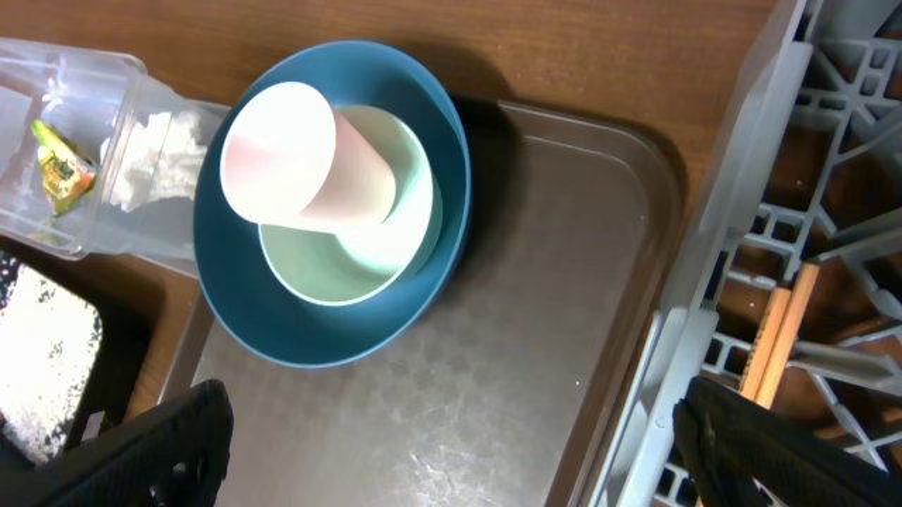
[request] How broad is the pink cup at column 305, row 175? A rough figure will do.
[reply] 9 cm
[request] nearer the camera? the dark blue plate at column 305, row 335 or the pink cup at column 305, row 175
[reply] the pink cup
